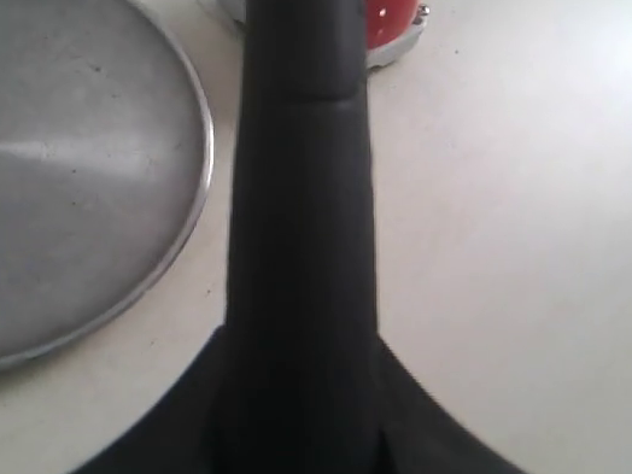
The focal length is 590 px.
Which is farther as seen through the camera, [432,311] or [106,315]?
[432,311]

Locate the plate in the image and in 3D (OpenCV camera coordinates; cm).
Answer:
[31,186], at (-12.5, -2.2, 25.8)

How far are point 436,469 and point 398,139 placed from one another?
0.860 ft

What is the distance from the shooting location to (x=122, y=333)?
25.2 centimetres

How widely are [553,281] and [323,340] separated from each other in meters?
0.273

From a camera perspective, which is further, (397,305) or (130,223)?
(397,305)

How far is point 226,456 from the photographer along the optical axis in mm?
73

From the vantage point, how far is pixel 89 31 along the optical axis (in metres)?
0.284

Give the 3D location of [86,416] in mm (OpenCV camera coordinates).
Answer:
(-92, 71, 239)

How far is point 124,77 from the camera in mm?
283

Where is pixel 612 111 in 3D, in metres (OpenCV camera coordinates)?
(0.179, -0.076, 0.366)

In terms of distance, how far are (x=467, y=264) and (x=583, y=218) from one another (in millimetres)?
79

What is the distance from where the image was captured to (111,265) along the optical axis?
9.98 inches

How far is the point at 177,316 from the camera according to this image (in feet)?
0.853

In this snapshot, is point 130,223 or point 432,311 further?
point 432,311

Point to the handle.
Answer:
(302, 186)

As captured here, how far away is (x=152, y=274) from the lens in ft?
0.805

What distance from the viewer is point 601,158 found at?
35.2cm

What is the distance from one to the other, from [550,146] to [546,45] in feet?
0.236
